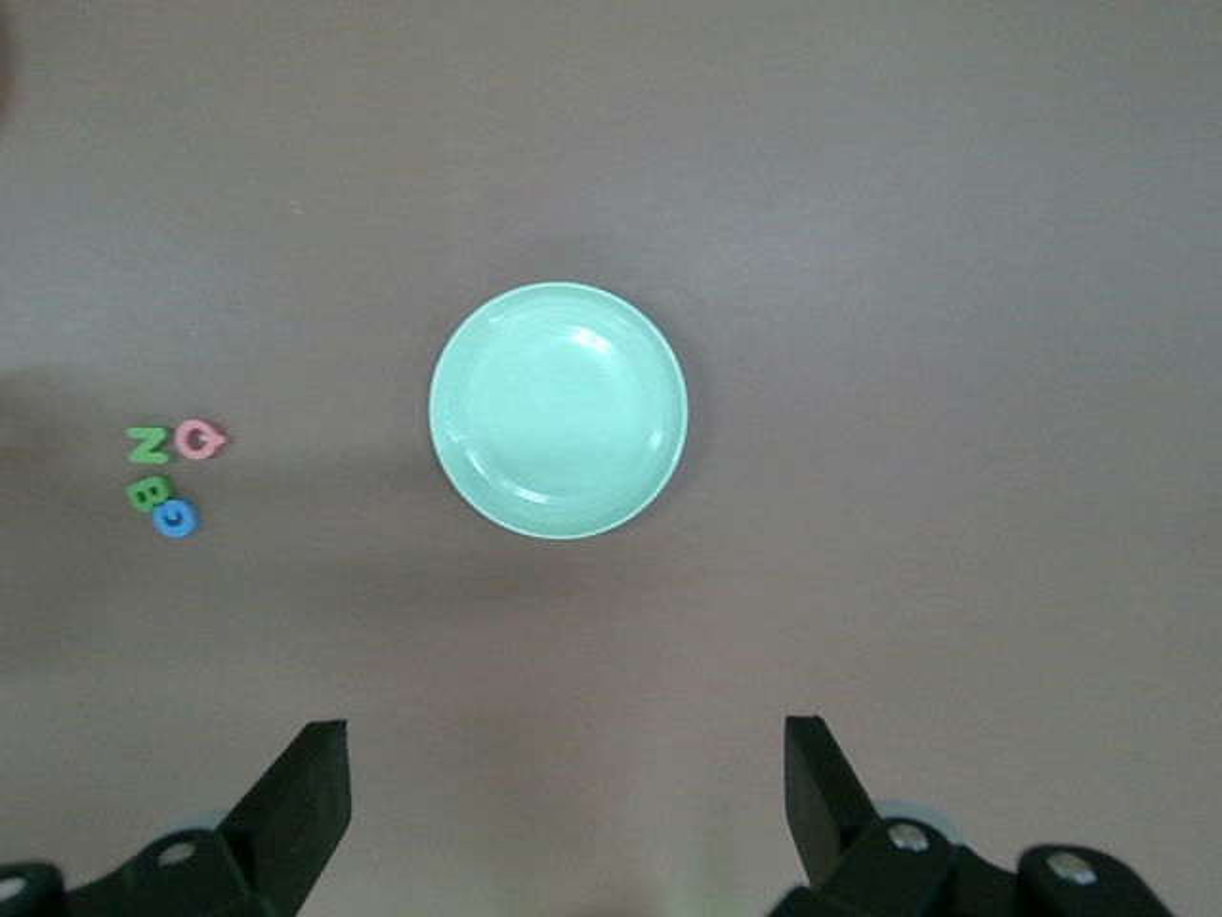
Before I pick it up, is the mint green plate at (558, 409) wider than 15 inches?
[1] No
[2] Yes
1

